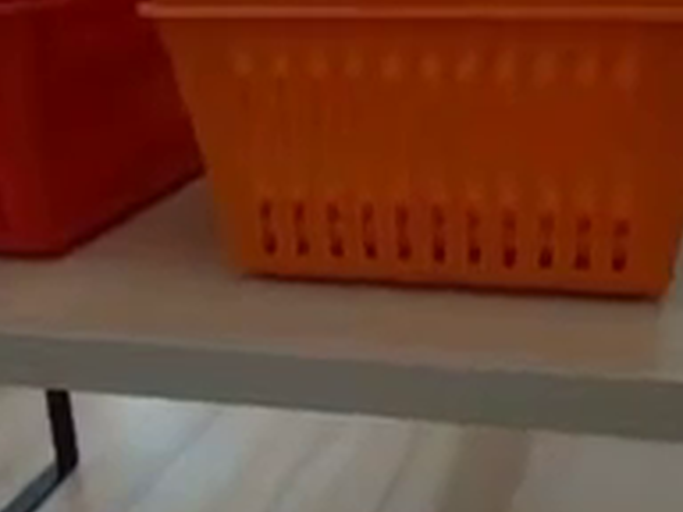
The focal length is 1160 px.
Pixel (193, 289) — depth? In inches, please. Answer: Estimated at 9.8 in.
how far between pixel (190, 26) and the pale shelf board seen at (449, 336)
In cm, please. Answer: Estimated: 7.7 cm.
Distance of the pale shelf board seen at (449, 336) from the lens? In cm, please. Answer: It's 22.0 cm away.
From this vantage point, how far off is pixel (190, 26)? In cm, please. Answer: It's about 22.8 cm away.
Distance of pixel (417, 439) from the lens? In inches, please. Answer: Depth: 18.4 in.
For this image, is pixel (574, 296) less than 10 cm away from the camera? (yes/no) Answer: No.
